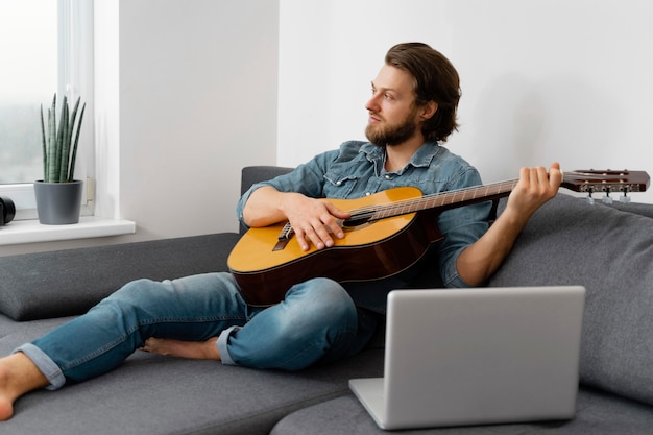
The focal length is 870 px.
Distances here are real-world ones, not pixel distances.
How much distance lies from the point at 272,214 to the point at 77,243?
1.17 metres

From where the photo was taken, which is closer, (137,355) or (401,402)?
(401,402)

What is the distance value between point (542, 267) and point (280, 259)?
0.64 metres

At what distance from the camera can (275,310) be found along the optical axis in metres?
2.05

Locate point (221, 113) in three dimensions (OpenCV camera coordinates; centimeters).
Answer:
(-44, -43, 361)

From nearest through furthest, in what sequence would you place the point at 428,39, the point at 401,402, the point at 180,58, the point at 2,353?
1. the point at 401,402
2. the point at 2,353
3. the point at 428,39
4. the point at 180,58

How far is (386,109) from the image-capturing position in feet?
8.28

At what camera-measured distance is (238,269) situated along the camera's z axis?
2.20m

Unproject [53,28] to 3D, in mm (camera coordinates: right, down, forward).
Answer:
(-1048, -725, 3338)

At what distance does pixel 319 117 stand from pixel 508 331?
6.50ft

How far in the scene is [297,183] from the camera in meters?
2.66

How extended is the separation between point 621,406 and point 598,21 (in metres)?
1.12

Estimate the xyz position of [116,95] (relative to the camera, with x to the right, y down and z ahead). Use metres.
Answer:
(-0.80, -0.47, 3.32)

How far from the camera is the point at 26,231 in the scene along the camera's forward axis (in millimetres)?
3078

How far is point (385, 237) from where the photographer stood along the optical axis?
209 cm

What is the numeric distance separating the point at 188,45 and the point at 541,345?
2.27 metres

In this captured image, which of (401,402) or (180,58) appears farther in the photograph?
(180,58)

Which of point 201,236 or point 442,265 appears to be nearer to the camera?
point 442,265

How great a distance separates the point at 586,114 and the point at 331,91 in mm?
1200

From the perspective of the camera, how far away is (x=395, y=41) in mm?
3084

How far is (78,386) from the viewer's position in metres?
1.94

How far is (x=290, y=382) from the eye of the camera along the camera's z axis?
199 cm

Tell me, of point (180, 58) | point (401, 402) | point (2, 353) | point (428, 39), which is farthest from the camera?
point (180, 58)
